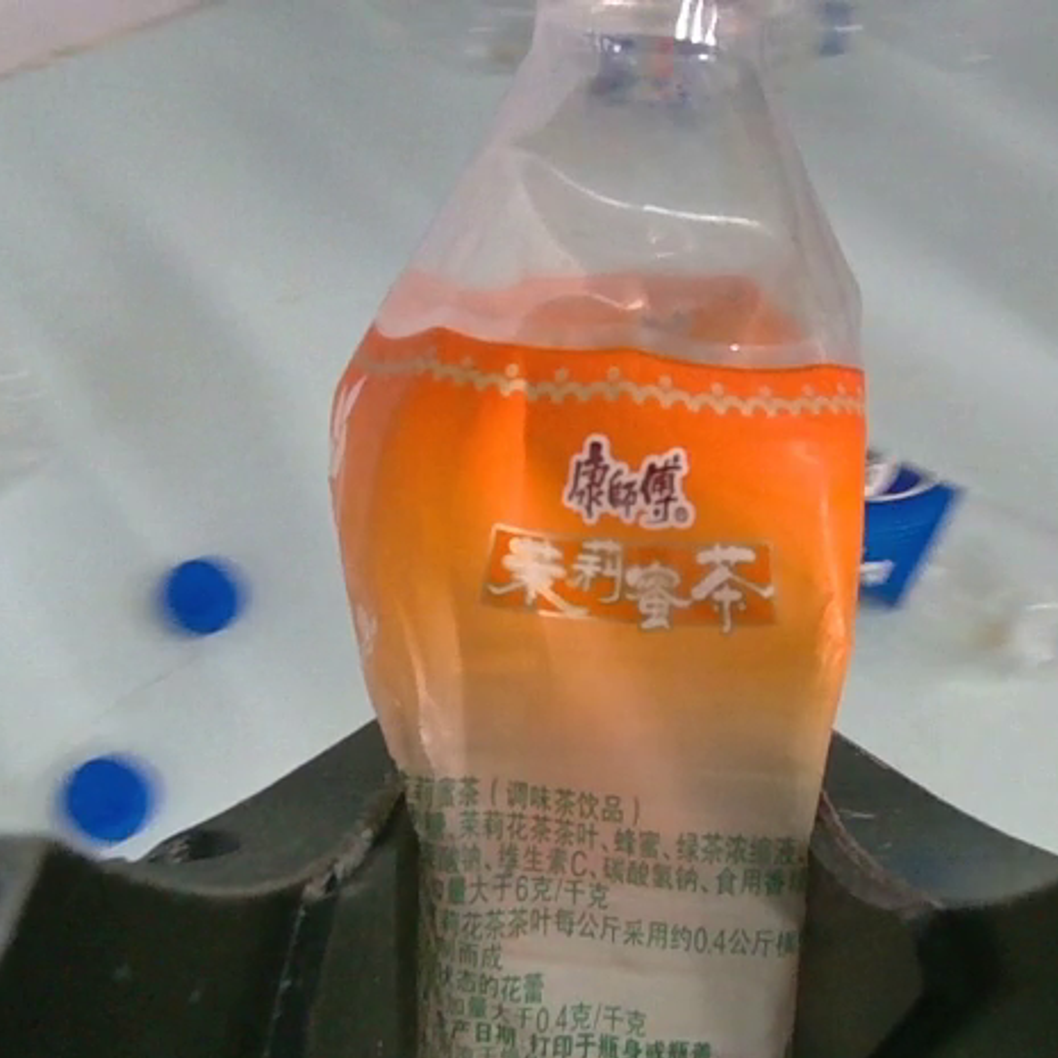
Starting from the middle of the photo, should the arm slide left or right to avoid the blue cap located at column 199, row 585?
right

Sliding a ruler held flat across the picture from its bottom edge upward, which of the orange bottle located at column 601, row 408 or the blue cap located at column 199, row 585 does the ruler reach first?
the blue cap

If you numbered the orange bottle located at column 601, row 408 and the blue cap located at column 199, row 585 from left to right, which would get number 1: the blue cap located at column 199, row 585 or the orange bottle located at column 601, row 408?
the blue cap

